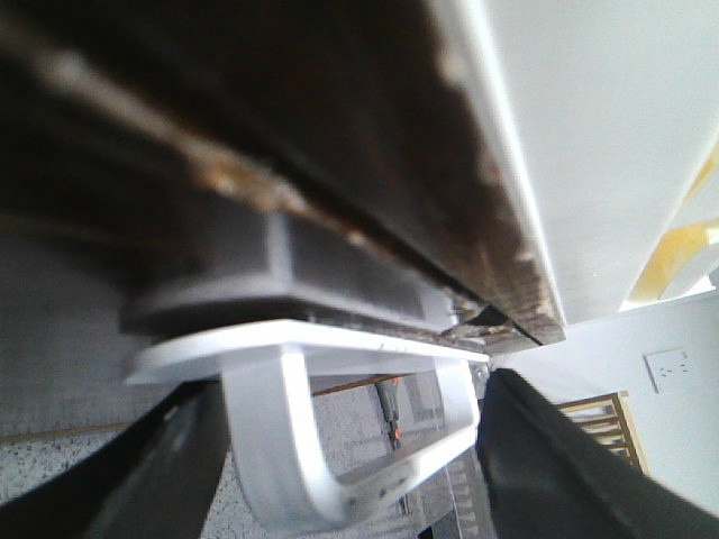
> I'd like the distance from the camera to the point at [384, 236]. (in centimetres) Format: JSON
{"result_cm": 6.3}
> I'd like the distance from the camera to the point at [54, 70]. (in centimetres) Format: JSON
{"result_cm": 3.1}
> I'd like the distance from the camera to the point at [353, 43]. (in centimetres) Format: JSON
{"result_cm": 3.4}
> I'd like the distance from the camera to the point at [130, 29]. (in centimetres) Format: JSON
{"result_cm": 3.0}
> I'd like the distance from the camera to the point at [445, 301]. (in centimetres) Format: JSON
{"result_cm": 11.0}
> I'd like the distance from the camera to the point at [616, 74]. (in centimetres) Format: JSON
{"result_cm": 5.3}
